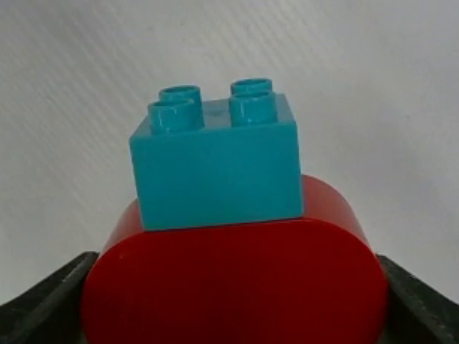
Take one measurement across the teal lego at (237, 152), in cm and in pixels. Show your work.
True span ≈ 3.0 cm
Edges: (132, 161), (298, 147)
Span in pixels = √((298 - 132)² + (161 - 147)²) = 167 px
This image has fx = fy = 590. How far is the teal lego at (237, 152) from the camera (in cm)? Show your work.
Depth = focal length × true span / span in pixels = 590 × 3.0 / 167 = 10.6 cm
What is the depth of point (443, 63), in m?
0.23
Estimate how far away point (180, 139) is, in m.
0.11
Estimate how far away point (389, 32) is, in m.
0.22
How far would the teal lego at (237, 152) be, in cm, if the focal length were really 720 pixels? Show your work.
Depth = focal length × true span / span in pixels = 720 × 3.0 / 167 = 12.9 cm
